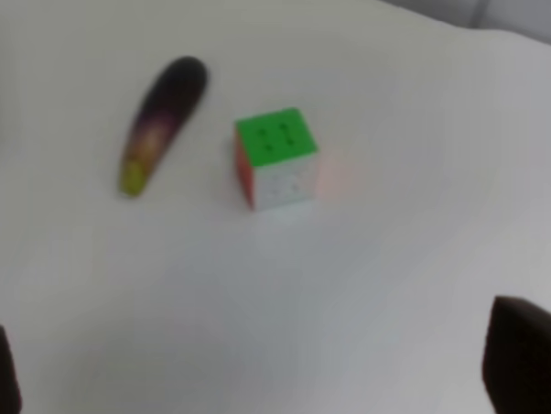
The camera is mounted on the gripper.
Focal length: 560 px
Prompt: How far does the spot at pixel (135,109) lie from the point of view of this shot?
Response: 52.4 cm

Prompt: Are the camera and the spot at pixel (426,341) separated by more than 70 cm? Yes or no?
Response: No

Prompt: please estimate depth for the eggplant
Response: 47.3 cm

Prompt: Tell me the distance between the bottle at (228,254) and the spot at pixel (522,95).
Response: I don't see a bottle.

